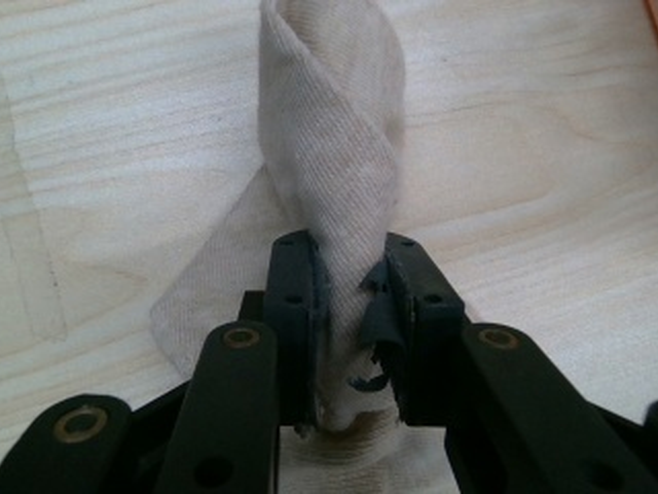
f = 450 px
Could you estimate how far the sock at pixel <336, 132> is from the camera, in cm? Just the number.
8.8

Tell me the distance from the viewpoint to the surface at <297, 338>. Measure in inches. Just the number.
2.9

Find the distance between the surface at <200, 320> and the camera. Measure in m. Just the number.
0.101

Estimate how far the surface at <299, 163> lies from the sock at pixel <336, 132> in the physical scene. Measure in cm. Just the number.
0.9

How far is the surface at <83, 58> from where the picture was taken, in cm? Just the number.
12.5

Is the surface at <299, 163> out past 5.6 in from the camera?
No

